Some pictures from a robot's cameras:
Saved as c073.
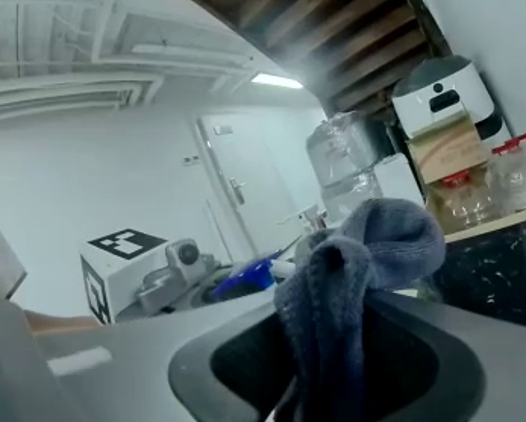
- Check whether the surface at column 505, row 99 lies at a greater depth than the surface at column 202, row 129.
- no
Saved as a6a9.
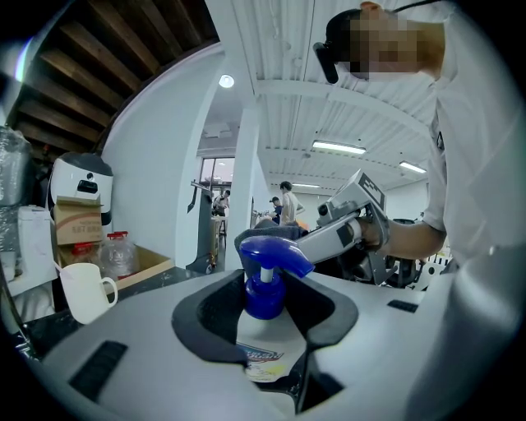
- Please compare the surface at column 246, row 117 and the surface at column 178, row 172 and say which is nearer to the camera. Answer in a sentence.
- The surface at column 178, row 172 is closer to the camera.
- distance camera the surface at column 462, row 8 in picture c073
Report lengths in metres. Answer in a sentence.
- The camera is 0.57 meters from the surface at column 462, row 8 in picture c073.
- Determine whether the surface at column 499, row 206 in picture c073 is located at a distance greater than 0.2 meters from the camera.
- yes
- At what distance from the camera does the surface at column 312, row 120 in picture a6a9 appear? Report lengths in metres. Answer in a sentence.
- The surface at column 312, row 120 in picture a6a9 sits about 1.97 meters away.
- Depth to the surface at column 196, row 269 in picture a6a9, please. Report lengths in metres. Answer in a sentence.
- It's 1.12 meters away.
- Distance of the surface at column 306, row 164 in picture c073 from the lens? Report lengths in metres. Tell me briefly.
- 3.80 meters from the camera.
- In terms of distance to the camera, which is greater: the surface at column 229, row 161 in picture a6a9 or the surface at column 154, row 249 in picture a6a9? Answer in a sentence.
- That's the surface at column 229, row 161 in picture a6a9.
